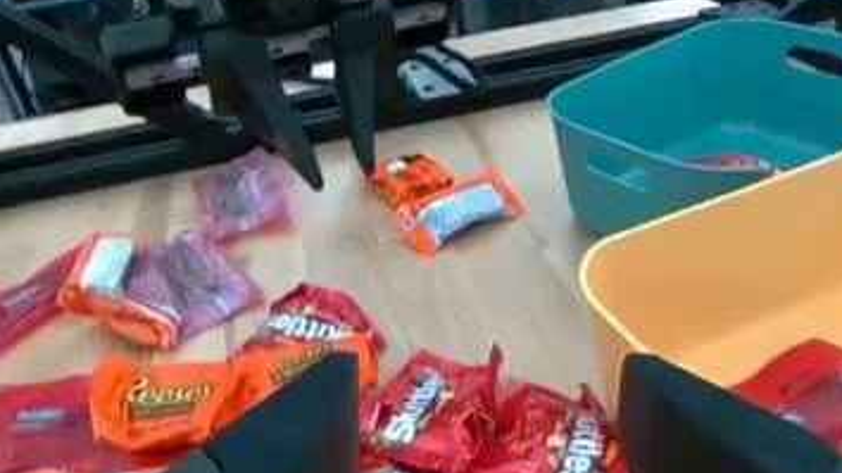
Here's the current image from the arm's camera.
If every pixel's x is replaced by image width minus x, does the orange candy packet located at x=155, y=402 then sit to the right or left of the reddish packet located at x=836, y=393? right
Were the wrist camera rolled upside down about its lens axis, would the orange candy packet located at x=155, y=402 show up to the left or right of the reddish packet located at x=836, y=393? right
